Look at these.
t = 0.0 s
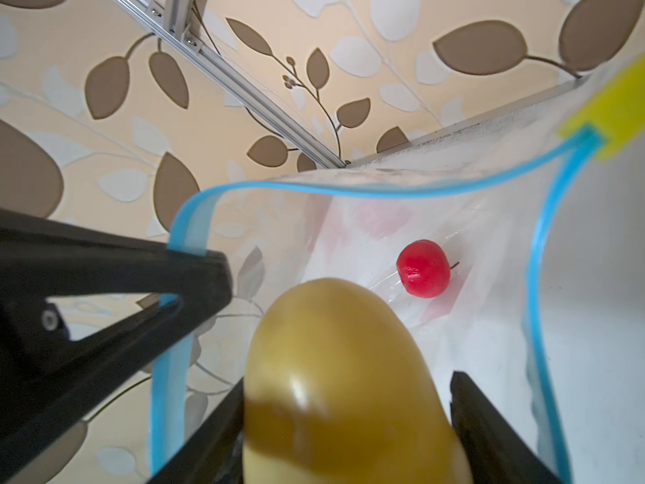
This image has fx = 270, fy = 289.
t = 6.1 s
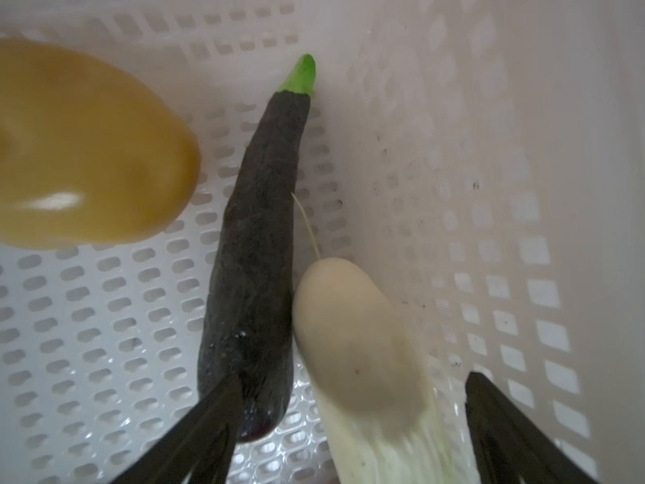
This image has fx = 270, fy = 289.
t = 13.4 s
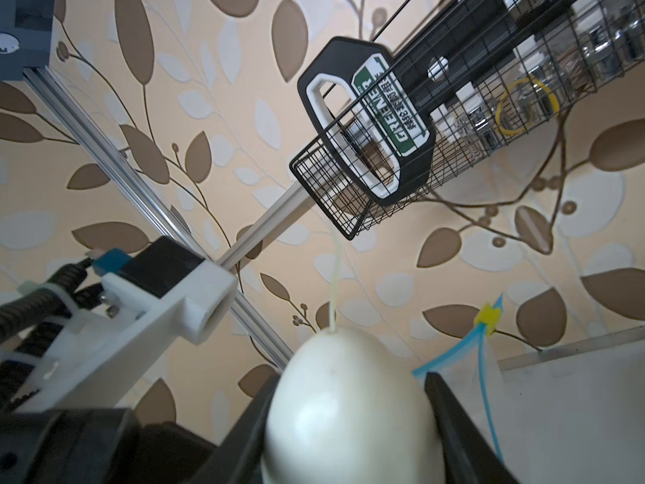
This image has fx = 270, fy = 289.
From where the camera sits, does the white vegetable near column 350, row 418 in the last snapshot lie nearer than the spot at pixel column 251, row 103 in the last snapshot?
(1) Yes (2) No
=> (1) Yes
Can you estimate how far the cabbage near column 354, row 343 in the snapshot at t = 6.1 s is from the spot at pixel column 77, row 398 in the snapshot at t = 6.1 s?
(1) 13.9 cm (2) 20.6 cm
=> (1) 13.9 cm
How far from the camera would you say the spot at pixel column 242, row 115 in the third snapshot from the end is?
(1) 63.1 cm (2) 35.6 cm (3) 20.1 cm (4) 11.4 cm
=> (1) 63.1 cm
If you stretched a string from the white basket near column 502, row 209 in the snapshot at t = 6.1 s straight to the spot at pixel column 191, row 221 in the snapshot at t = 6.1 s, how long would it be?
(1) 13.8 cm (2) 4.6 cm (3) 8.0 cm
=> (1) 13.8 cm
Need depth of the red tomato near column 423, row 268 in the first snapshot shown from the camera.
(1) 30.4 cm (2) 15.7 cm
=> (1) 30.4 cm
